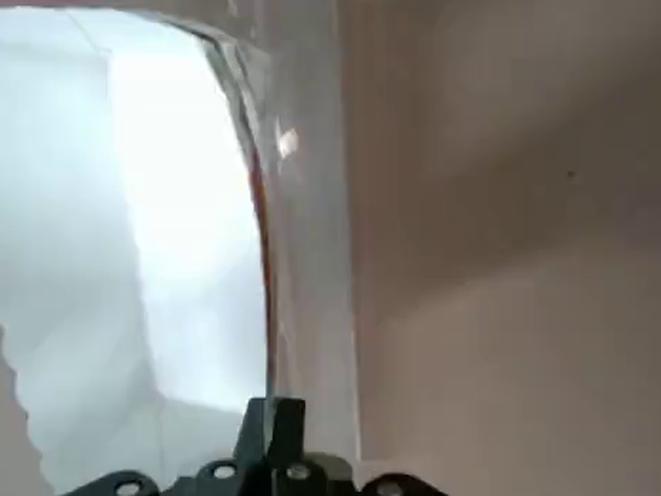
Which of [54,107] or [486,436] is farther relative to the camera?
[486,436]

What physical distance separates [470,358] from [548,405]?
0.038 metres

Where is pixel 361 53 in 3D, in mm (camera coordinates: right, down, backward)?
(12, -73, -208)

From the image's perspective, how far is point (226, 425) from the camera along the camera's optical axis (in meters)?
0.268

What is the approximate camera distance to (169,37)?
0.671ft

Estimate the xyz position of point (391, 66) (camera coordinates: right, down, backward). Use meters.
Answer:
(0.023, -0.068, -0.207)

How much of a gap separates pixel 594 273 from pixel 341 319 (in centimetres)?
10.5

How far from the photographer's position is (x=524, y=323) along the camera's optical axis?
0.230 m

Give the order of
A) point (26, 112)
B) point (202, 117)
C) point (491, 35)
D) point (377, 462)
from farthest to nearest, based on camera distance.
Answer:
point (377, 462), point (26, 112), point (202, 117), point (491, 35)

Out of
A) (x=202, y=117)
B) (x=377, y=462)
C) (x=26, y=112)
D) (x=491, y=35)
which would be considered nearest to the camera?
(x=491, y=35)

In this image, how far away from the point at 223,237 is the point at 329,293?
52 millimetres

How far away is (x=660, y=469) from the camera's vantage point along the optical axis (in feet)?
0.776

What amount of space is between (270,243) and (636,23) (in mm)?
150

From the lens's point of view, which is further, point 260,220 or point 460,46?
point 260,220

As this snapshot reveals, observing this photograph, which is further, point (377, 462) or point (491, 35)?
point (377, 462)

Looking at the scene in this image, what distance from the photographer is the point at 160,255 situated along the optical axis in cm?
24.5

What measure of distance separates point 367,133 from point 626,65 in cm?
9.1

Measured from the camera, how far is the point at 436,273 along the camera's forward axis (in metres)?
0.233

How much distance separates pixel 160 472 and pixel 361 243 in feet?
0.539

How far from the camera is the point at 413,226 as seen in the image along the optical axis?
0.228 m

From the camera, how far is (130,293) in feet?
0.846

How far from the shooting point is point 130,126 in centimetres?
22.5

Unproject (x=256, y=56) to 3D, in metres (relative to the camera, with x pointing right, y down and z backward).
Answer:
(-0.029, -0.074, -0.214)
